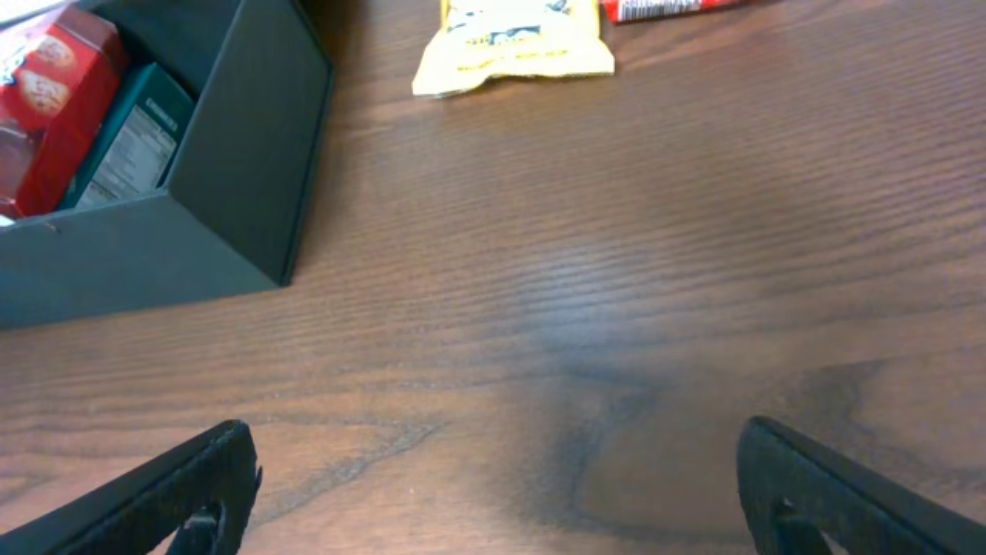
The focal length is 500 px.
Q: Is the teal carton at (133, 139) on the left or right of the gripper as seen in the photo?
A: left
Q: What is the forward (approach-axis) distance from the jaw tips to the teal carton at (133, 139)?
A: 9.3 inches
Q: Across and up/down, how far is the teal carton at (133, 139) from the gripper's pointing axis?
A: 8.6 inches left and 0.8 inches up
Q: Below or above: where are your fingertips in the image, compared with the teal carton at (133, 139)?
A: below
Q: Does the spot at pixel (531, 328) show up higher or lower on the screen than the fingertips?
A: higher
